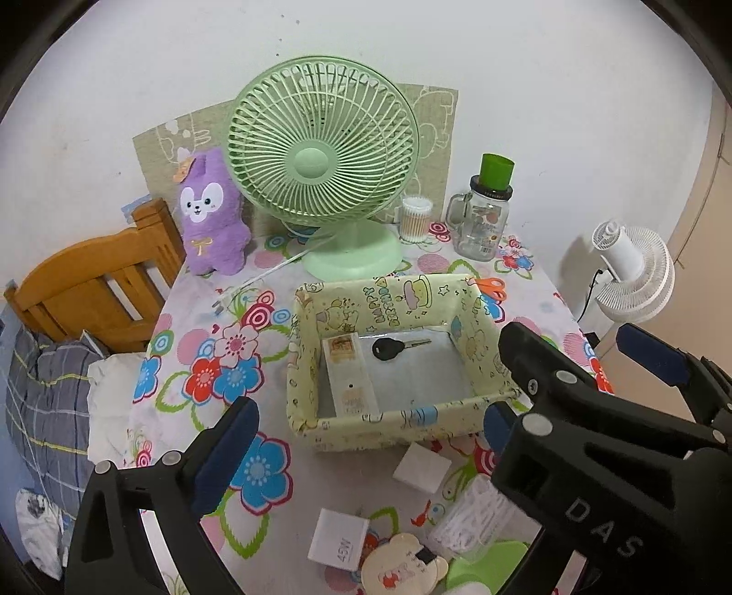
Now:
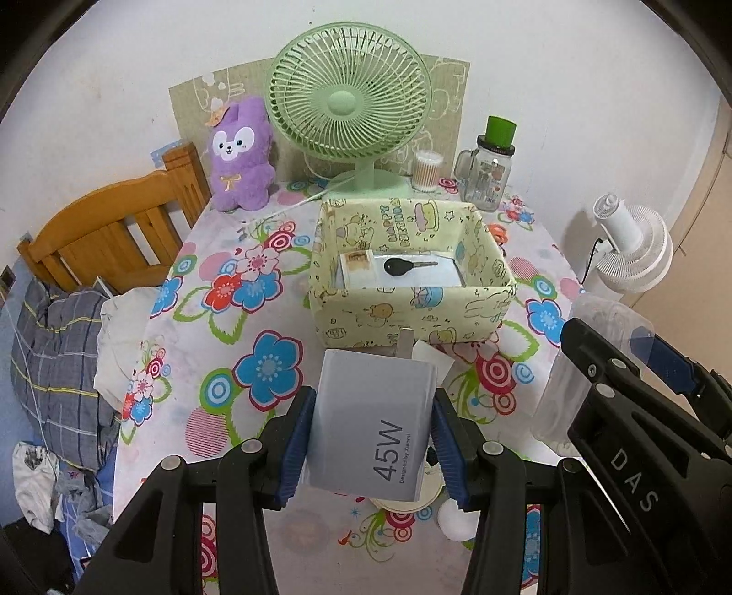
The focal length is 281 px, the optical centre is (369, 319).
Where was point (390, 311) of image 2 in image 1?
[379, 434]
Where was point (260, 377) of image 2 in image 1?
[249, 481]
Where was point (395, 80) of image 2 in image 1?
[373, 130]
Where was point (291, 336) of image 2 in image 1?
[276, 437]
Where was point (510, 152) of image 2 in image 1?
[508, 195]
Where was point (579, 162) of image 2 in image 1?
[576, 189]
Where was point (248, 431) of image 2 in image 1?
[244, 535]
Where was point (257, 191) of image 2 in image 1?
[232, 254]
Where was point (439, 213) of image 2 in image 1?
[432, 289]
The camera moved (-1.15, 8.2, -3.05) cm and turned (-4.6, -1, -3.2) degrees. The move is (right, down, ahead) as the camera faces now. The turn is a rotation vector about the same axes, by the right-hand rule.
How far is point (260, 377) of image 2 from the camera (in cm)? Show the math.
Match in image 1: (249, 481)
Lens distortion: too large to triangulate
Depth ≈ 29.2 cm
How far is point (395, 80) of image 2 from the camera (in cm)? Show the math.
Match in image 1: (373, 130)
Lens distortion: too large to triangulate
Depth ≈ 23.5 cm
